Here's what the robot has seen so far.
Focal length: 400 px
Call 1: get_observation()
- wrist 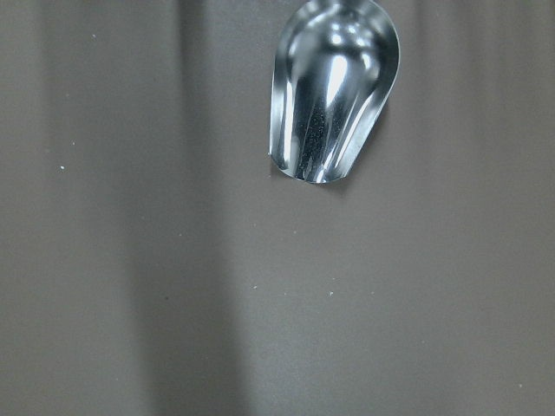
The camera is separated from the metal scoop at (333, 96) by 0.327 m.
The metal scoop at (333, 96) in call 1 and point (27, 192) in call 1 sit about 0.280 m from each other.
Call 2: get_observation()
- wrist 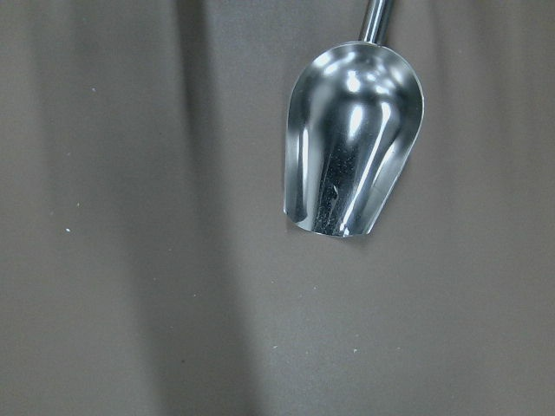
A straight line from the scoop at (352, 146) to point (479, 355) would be 0.210 m long.
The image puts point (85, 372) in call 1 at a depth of 0.361 m.
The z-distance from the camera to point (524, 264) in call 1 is 0.356 m.
